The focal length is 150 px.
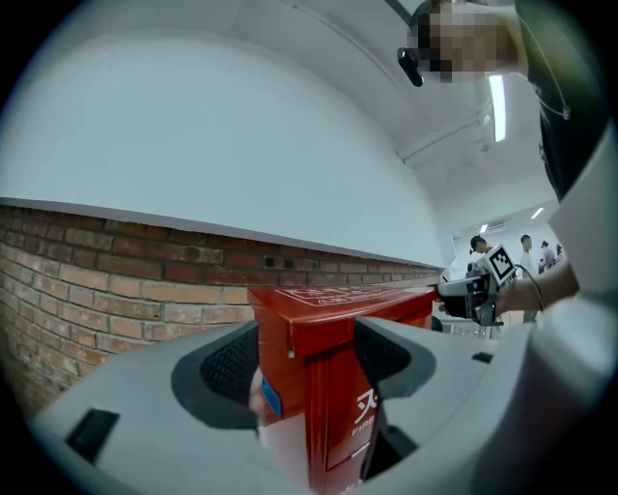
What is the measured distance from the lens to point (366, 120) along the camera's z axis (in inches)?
46.38

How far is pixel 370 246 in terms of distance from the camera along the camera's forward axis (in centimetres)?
66.7

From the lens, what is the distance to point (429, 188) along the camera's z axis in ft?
8.421

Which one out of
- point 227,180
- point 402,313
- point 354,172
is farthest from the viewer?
point 354,172

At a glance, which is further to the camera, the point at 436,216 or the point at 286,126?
the point at 436,216

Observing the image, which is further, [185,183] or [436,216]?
[436,216]

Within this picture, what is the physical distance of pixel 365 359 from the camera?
2.86 inches

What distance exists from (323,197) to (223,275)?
0.446 metres

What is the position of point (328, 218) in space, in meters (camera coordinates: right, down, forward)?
(0.071, -0.112, 0.537)

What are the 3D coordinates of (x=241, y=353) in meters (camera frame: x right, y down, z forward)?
(-0.036, 0.056, 0.063)

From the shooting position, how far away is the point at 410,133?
1.472 meters

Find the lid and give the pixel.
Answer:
[338,310]

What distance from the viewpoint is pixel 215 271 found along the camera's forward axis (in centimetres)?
39.7

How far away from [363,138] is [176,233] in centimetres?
132.9

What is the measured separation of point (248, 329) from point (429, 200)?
3.358 meters

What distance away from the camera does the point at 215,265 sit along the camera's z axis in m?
0.400

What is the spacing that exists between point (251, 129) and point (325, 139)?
15.83 inches

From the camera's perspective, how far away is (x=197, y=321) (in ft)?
1.106

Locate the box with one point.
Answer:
(332, 415)
